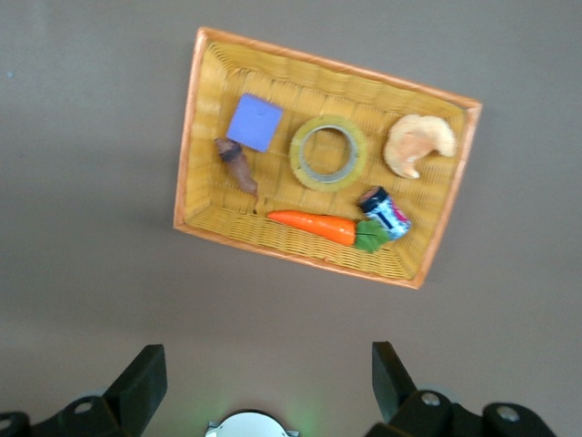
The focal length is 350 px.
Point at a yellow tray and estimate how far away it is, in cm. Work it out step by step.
Pixel: (310, 86)
Edge pixels: (184, 127), (455, 198)
Size in pixels = sqrt((455 - 184)**2 + (198 - 127)**2) = 280 px
True size ~ 39.7 cm
Depth = focal length * true size / size in pixels = 350 * 39.7 / 280 = 49.6 cm
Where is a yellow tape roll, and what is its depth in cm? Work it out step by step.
Pixel: (340, 179)
Edge pixels: (289, 153), (366, 153)
Size in pixels = 366 - 289 = 77 px
True size ~ 11.1 cm
Depth = focal length * true size / size in pixels = 350 * 11.1 / 77 = 50.5 cm
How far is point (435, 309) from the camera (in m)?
0.620
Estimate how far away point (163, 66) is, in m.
0.529
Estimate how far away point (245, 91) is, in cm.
52.9
